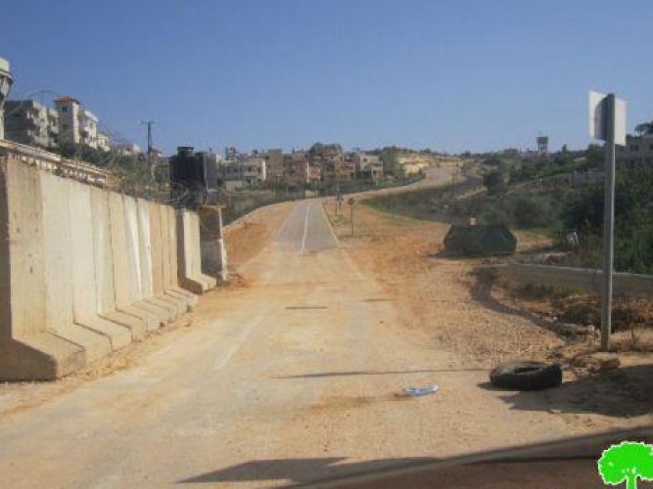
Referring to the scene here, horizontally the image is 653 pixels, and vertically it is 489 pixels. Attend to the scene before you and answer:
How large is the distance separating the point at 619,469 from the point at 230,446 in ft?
15.6

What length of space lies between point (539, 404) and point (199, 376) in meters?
4.59

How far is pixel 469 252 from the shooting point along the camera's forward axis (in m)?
33.1

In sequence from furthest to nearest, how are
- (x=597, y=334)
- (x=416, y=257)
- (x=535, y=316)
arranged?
(x=416, y=257) > (x=535, y=316) > (x=597, y=334)

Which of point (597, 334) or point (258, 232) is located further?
point (258, 232)

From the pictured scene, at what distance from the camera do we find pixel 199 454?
636 cm

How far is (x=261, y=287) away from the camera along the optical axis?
26.5 meters

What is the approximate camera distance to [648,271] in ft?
48.1

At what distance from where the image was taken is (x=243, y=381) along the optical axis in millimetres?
9720

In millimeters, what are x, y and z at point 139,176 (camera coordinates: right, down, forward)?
(-4097, -1492, 17281)

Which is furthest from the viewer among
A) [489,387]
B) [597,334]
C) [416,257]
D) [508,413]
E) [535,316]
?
[416,257]

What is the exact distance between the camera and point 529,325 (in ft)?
43.5

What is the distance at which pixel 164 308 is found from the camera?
17.0 m

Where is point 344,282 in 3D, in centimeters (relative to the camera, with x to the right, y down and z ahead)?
(59, 127, 2640)

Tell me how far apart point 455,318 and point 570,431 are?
868cm

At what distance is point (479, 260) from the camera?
98.5ft

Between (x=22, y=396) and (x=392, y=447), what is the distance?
15.6 ft

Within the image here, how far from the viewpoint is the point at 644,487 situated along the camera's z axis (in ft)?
16.4

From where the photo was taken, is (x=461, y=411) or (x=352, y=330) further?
(x=352, y=330)

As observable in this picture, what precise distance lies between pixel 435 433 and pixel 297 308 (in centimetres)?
1236

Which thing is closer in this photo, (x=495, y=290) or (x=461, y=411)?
(x=461, y=411)

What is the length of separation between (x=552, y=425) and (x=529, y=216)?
45.6 m

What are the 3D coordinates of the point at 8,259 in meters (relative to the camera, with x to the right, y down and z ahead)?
(-3.93, 0.19, 9.77)
